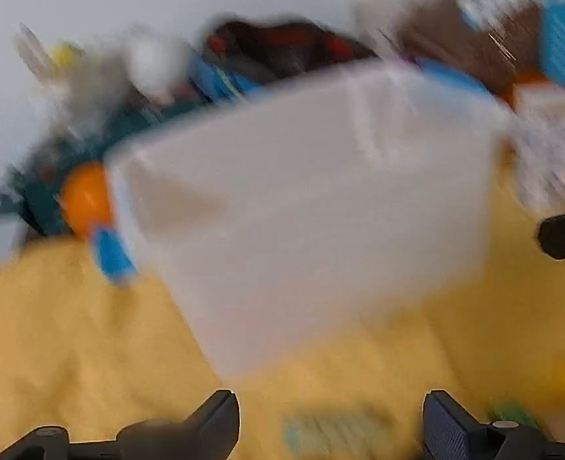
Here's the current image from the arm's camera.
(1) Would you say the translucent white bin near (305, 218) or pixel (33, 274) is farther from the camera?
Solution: pixel (33, 274)
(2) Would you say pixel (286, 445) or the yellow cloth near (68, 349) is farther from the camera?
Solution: yellow cloth near (68, 349)
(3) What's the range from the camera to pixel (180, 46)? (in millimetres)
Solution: 617
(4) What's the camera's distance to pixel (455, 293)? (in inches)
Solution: 14.2
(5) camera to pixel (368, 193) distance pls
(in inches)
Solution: 11.3
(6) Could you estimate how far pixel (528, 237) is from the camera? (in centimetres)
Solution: 39.6
